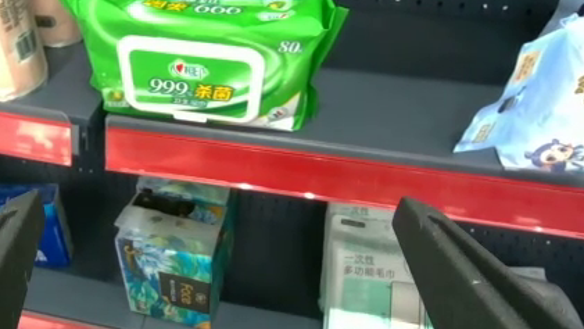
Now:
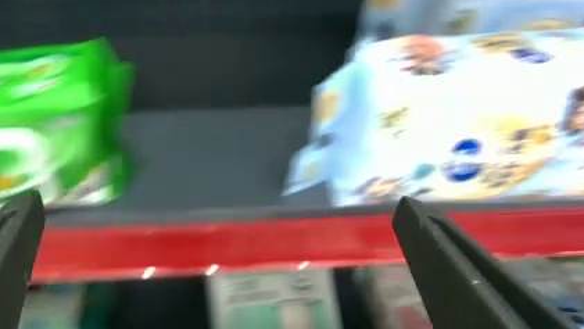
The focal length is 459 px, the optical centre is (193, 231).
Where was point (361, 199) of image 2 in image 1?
[534, 163]
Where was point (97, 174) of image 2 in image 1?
[294, 102]
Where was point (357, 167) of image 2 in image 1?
[535, 131]
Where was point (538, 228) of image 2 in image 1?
out of view
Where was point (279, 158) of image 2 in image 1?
[448, 123]
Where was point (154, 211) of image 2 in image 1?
[332, 144]
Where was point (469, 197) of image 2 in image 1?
out of view
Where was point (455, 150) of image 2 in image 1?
out of view
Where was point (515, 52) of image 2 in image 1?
out of view
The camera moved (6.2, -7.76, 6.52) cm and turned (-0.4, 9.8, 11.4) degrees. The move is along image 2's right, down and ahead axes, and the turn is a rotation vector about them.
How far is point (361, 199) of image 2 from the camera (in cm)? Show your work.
Same point in image 1: (534, 163)
Lens distortion: small
Without the rotation = (534, 163) rotated by (0.4, -9.8, -11.4) degrees = (408, 114)
Shift in y = 114 - 199 = -85 px
Pixels from centre = 114 - 231 = -117 px
Depth = (focal length × move down - pixels from centre × move ahead) / shift = (459 × (-7.76) - (-117) × 6.52) / (-85) = (-3561.84 - (-762.84)) / (-85) = -2799 / (-85) = 32.9 cm
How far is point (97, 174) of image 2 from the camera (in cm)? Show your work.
Same point in image 1: (294, 102)
Lens distortion: small
Without the rotation = (294, 102) rotated by (0.4, -9.8, -11.4) degrees = (187, 91)
Shift in x = 187 - 97 = 90 px
Pixels from centre = 187 - 193 = -6 px
Depth = (focal length × move right - pixels from centre × move ahead) / shift = (459 × 6.2 - (-6) × 6.52) / 90 = (2845.8 - (-39.12)) / 90 = 2884.92 / 90 = 32.1 cm
